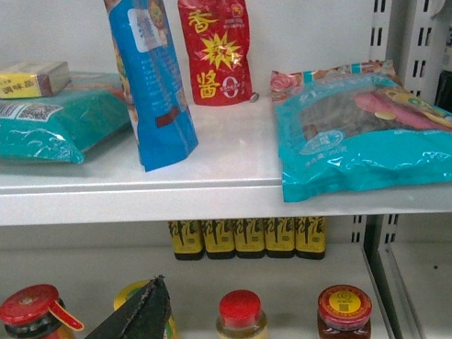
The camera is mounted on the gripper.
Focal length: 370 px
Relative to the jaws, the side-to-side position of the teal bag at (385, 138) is 8 cm right.
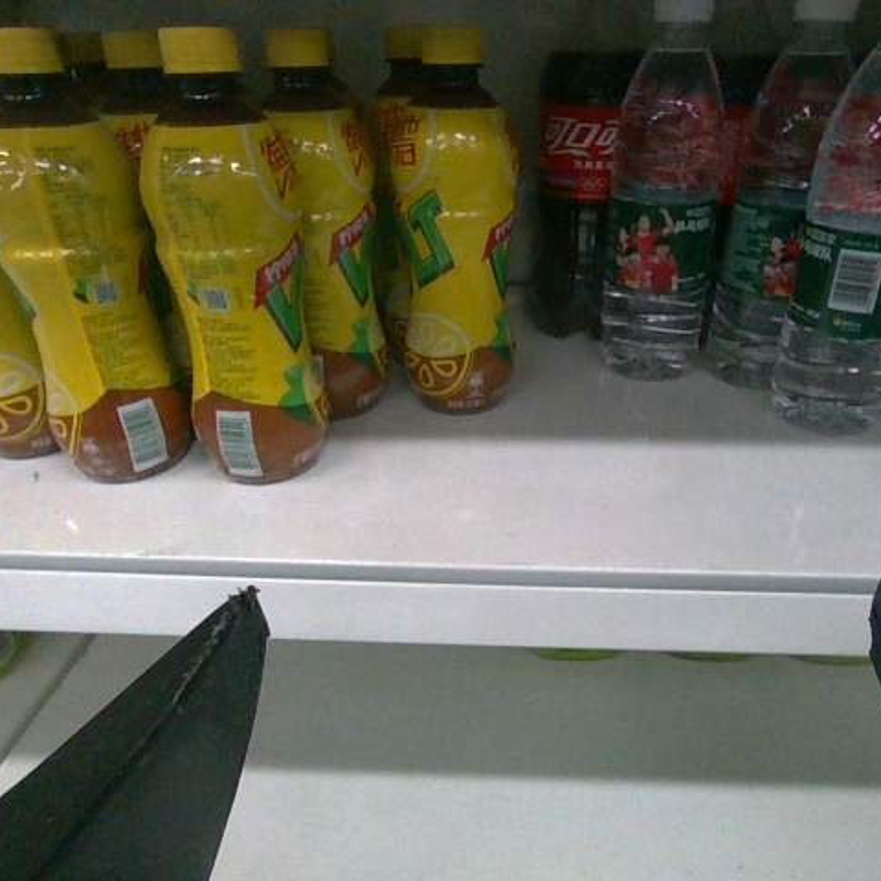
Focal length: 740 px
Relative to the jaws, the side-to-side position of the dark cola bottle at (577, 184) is 5 cm right.
